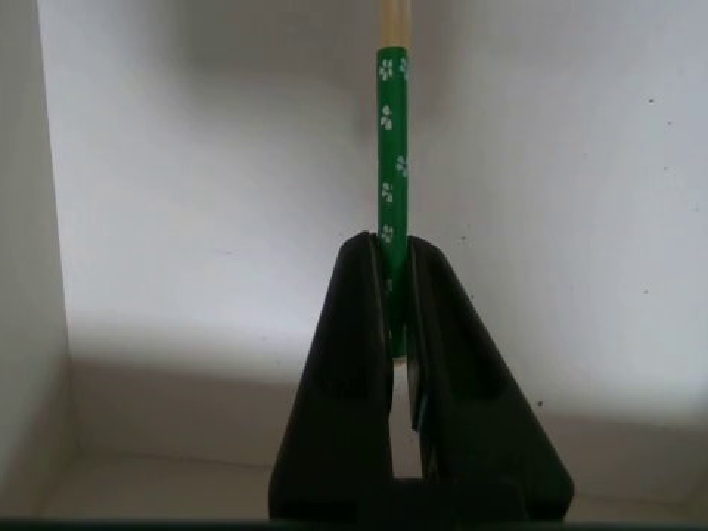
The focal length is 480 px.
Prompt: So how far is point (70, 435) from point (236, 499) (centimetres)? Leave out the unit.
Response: 8.4

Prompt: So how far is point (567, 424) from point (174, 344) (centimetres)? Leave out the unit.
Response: 19.0

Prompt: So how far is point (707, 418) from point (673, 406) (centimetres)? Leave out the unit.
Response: 2.0

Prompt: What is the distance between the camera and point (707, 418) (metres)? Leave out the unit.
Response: 0.233

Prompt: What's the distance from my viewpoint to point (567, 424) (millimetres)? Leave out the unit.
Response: 236

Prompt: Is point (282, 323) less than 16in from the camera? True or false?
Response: True

